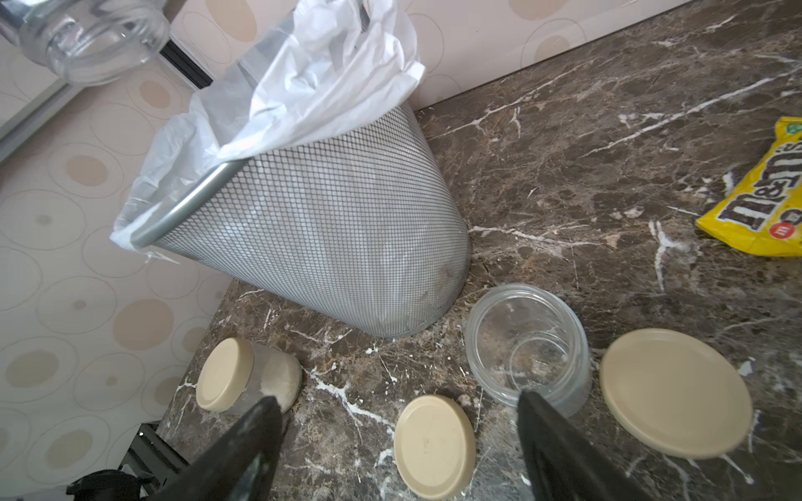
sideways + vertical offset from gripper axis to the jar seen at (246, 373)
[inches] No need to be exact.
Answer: Go 8in left and 8in down.
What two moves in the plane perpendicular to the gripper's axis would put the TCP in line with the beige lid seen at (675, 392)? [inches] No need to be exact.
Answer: Move 8in right and 4in down.
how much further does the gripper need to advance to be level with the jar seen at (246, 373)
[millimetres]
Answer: Looks like 185mm.
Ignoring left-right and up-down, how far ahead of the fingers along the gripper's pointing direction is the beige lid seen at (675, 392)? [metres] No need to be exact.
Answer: 0.08m along the approach axis.
